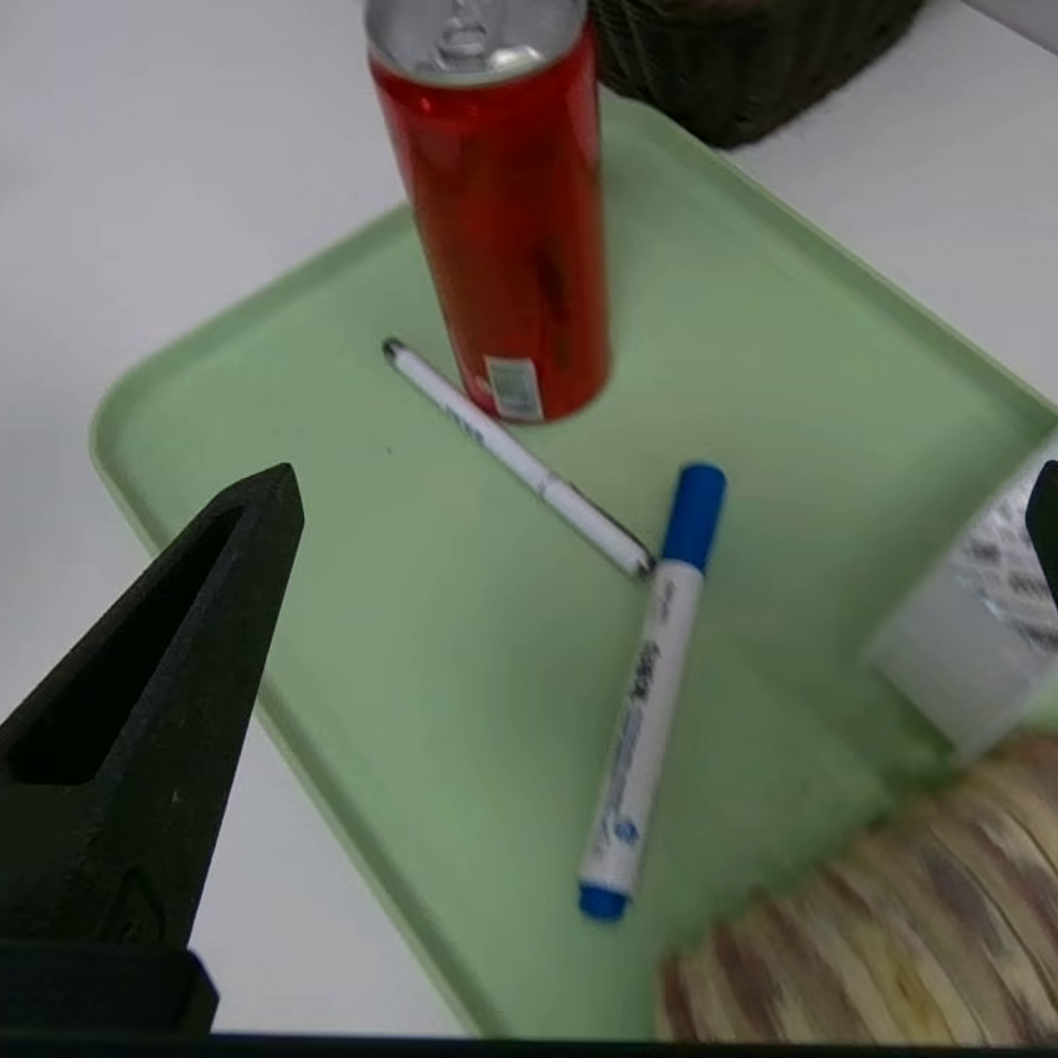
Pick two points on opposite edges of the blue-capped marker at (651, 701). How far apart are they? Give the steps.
True span: about 14.5 cm
Opposite edges: (598, 918), (710, 465)
Span in pixels = sqrt((710 - 598)^2 + (918 - 465)^2) = 467 px
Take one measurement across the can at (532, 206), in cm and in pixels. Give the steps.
True span: about 5.3 cm
Opposite edges: (413, 212), (601, 203)
Span in pixels = sqrt((601 - 413)^2 + (212 - 203)^2) = 188 px
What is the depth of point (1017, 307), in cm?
36.2
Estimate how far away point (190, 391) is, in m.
0.37
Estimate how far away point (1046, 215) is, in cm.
38.4
